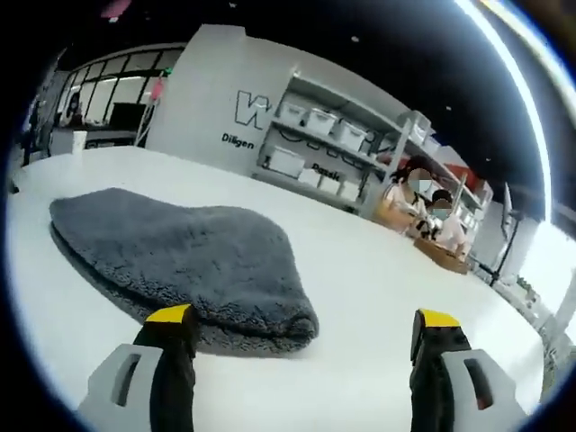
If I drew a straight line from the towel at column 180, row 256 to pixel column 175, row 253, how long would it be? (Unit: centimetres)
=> 0.6 centimetres.
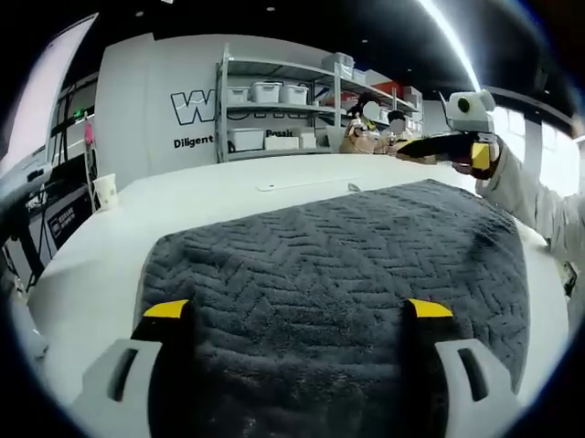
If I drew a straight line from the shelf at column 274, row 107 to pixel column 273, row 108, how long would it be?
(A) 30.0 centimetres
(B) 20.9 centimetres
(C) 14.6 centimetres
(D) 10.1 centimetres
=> (B)
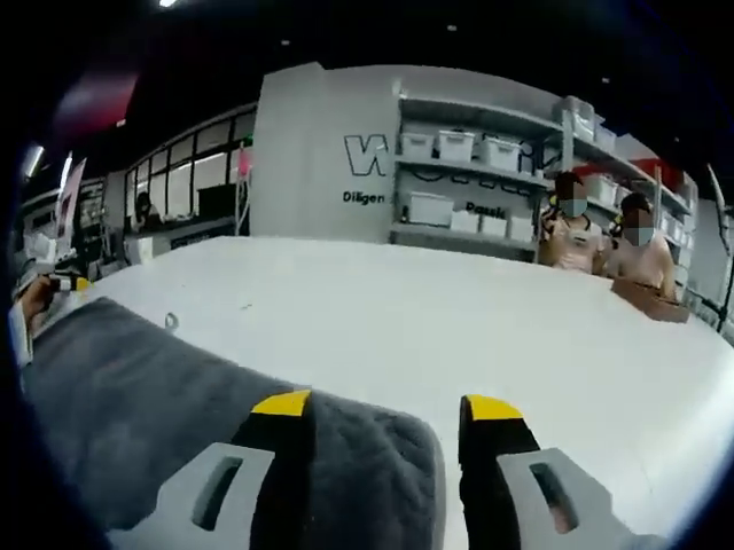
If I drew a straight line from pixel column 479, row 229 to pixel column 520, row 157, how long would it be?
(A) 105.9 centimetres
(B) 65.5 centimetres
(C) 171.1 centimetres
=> (A)
